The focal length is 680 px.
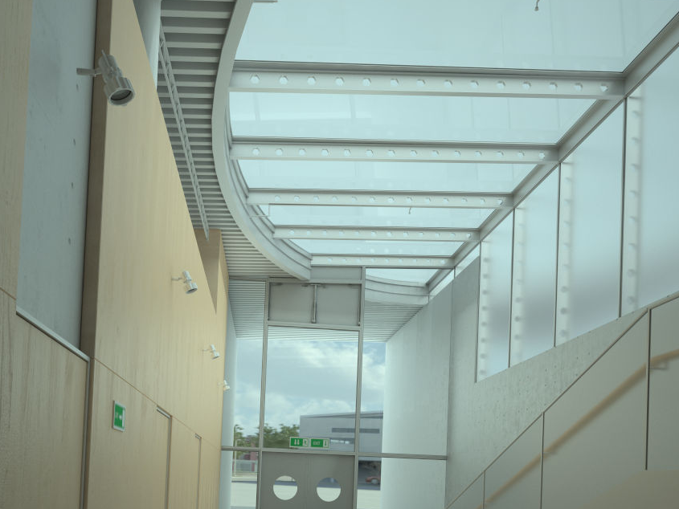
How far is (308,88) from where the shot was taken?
819 cm

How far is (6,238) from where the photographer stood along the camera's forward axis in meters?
2.20

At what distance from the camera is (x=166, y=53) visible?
6963 mm

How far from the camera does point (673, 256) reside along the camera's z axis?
276 inches

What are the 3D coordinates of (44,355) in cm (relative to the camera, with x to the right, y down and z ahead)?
(-113, 37, 260)

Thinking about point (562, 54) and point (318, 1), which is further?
point (562, 54)

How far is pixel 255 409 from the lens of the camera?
13.7m

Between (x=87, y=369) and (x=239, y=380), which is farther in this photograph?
(x=239, y=380)

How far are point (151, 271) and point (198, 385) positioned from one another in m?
3.73

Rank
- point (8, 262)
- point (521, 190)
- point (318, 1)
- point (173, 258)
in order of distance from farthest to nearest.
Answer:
point (521, 190) → point (318, 1) → point (173, 258) → point (8, 262)

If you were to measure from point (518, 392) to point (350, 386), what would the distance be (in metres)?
4.51

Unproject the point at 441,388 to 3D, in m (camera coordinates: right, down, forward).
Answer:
(2.16, 2.73, 14.28)

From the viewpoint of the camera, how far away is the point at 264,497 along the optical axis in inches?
519

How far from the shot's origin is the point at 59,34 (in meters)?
3.13

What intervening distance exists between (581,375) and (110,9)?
148 inches

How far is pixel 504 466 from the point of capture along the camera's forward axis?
20.8 feet

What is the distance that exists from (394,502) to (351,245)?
17.3 ft

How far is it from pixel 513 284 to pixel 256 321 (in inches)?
213

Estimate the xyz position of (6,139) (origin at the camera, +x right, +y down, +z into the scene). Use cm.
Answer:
(-101, -33, 225)

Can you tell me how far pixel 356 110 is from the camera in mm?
9186

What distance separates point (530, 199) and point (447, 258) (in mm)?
4117

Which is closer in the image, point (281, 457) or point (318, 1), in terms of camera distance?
point (318, 1)

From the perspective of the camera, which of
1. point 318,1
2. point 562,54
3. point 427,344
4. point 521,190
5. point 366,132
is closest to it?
point 318,1
